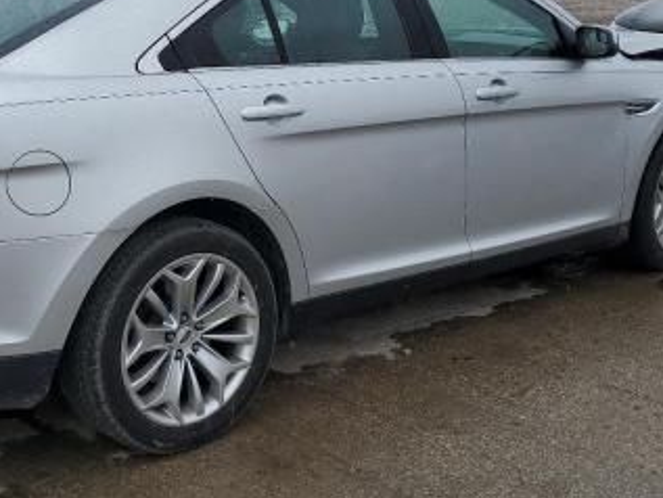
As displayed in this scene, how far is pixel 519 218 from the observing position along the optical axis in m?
4.69

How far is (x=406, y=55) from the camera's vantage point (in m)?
4.24

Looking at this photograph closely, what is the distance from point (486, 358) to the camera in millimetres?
4534

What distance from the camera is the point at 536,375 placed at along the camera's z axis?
4379mm

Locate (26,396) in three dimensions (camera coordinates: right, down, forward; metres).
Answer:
(-0.87, 0.42, 3.21)

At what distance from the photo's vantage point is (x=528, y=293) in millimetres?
5359

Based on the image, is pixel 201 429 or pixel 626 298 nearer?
pixel 201 429

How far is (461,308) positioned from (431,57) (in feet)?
4.22

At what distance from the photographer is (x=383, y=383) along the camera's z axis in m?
4.25

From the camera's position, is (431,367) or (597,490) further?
(431,367)

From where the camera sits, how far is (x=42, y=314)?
3.14 m

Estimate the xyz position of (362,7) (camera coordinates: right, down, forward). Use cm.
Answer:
(12, -89, 418)

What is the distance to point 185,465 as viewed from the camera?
3546mm

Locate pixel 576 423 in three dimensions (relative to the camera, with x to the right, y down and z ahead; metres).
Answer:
(0.81, 0.58, 3.96)

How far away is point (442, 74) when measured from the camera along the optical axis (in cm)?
428

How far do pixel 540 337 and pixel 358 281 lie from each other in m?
1.07

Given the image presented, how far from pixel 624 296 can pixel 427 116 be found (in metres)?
1.68

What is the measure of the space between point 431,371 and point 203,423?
109 cm

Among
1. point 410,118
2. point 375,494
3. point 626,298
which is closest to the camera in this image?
point 375,494

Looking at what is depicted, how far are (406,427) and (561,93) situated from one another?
1.69 m

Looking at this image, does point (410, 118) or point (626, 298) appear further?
point (626, 298)

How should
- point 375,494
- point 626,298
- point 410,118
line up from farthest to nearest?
point 626,298, point 410,118, point 375,494

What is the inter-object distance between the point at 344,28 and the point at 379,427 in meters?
1.41
